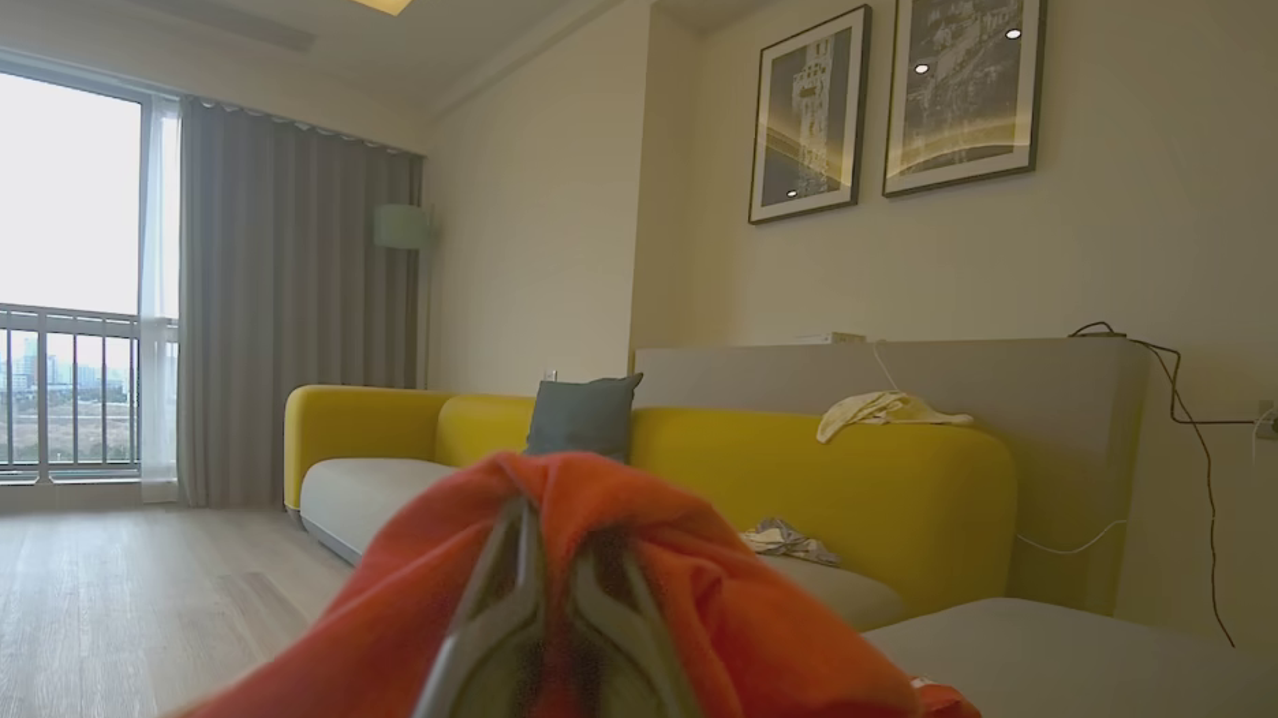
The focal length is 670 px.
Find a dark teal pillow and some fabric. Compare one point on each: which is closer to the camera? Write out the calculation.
Dark teal pillow: at (583, 408), depth ≈ 208.7 cm
Fabric: at (298, 299), depth ≈ 350.4 cm
Depths: 208.7 < 350.4
Answer: dark teal pillow
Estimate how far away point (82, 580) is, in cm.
208.5
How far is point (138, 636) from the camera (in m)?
1.688
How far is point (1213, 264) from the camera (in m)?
1.400
